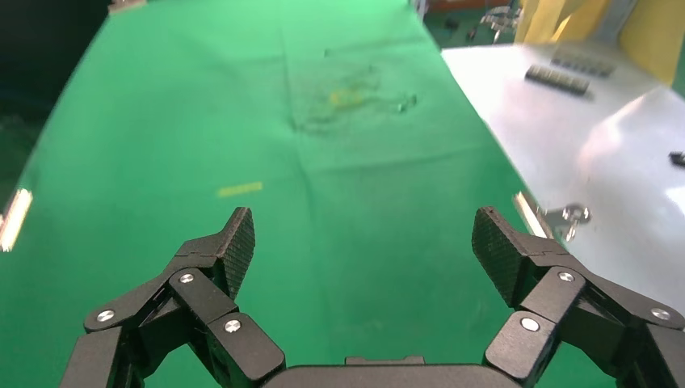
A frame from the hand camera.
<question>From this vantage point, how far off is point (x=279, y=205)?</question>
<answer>39.0 cm</answer>
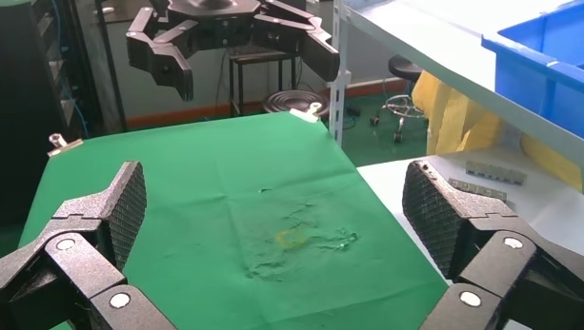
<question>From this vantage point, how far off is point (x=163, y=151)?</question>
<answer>84.4 cm</answer>
